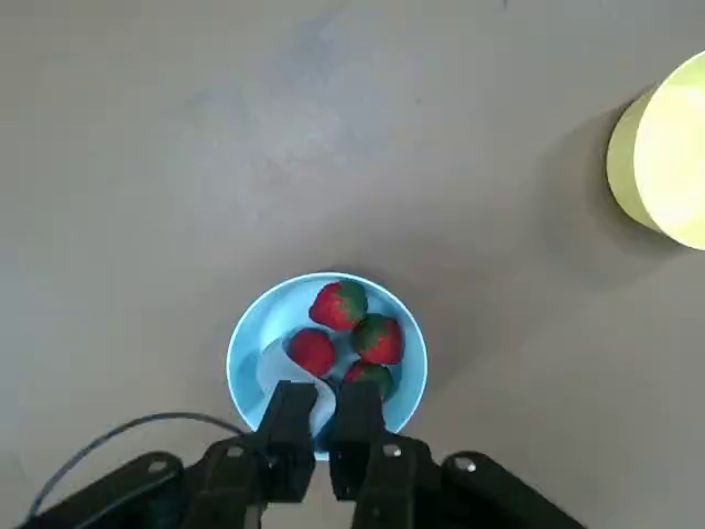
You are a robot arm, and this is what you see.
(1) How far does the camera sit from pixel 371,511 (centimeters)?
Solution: 8 cm
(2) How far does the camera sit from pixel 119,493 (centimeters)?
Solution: 9 cm
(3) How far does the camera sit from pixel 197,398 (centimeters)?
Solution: 30 cm
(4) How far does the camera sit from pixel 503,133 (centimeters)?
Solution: 28 cm
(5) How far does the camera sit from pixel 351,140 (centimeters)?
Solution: 28 cm
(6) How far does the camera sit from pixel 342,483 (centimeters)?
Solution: 12 cm
